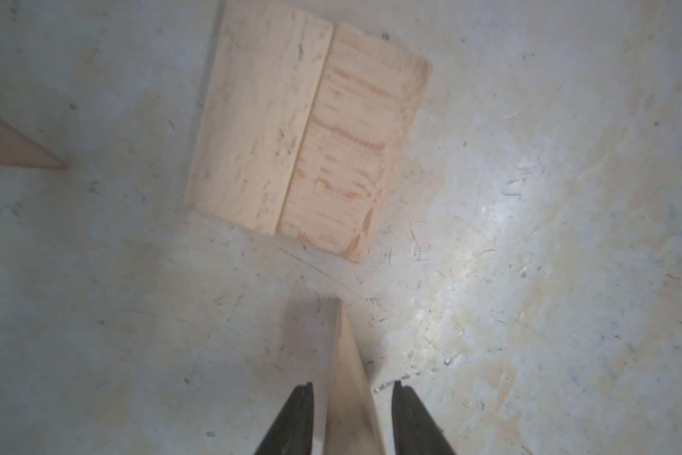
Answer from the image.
Input: Measure the gap from the fingertips to the rectangle located at 373,81. Measure in centimeters. Use a full sentence.
Output: The separation between the fingertips and the rectangle located at 373,81 measures 9.5 cm.
